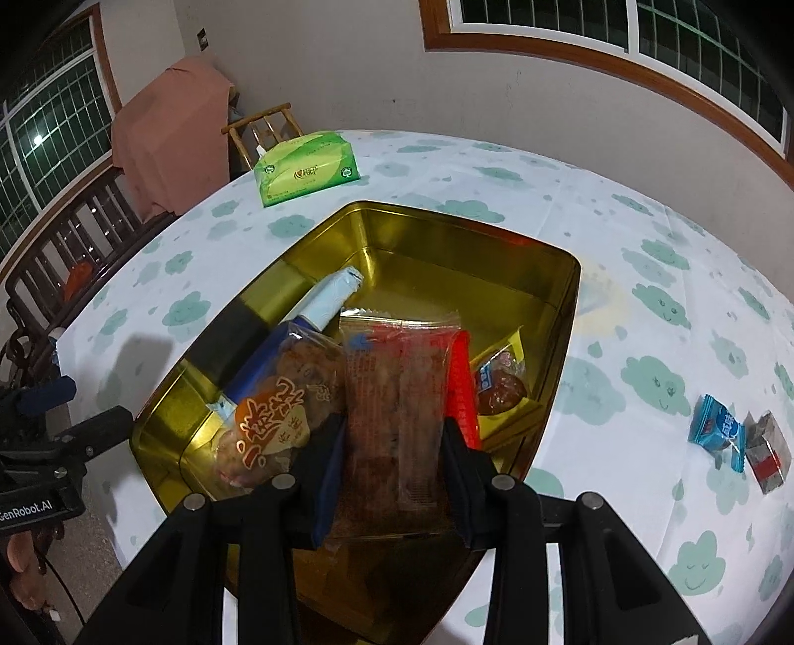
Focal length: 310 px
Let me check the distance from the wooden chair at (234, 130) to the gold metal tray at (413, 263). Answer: about 1.557 metres
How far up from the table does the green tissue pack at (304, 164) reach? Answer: about 0.063 metres
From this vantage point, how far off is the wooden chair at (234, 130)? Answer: about 1.105 metres
